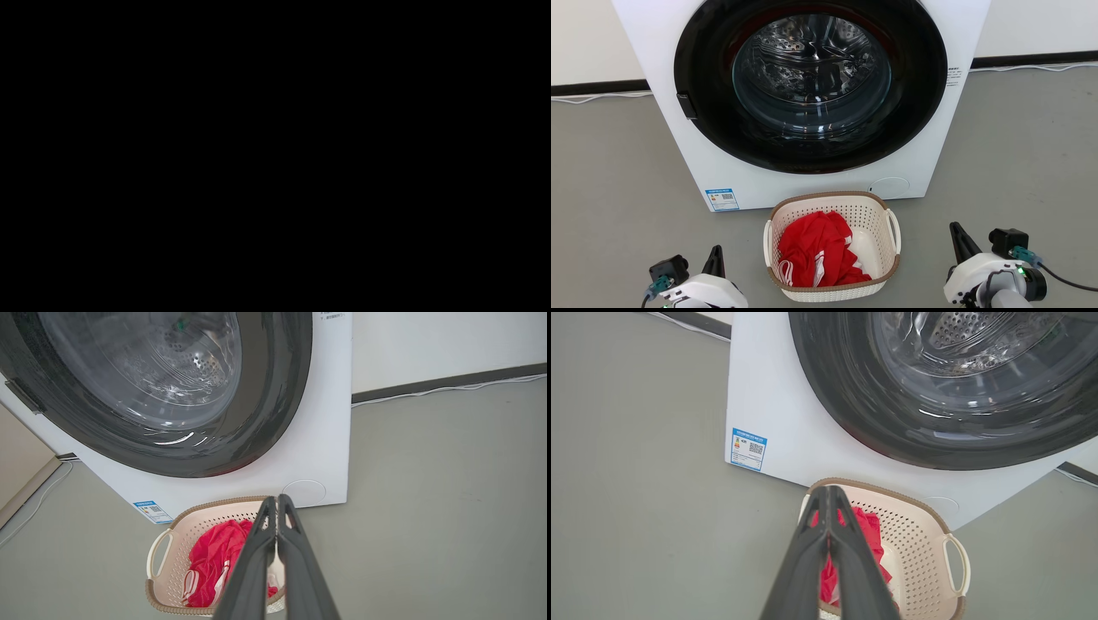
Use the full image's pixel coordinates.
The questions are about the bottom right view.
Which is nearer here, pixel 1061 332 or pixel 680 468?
pixel 1061 332

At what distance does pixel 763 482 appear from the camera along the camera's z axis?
60.5cm

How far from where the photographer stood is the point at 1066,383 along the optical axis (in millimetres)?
358

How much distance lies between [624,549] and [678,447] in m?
0.242

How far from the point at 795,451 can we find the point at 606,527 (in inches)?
14.30

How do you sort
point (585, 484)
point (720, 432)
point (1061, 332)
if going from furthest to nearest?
point (720, 432)
point (585, 484)
point (1061, 332)

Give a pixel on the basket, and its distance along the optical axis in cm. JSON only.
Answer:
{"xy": [923, 567], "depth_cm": 51.3}

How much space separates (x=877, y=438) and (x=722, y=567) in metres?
0.367

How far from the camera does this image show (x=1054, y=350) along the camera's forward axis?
349 millimetres

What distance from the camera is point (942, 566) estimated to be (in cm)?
47.5

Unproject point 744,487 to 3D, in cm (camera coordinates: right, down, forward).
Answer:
(-17.9, 4.9, 57.8)

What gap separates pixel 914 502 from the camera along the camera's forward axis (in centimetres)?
50.4

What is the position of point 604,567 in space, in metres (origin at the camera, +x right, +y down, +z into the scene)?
(-0.353, 0.162, 0.400)

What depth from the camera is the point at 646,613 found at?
38.3cm

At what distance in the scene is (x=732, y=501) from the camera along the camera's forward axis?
21.64 inches

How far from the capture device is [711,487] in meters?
0.551

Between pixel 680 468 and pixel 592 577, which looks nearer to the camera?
pixel 592 577

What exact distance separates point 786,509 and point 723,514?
0.133 meters
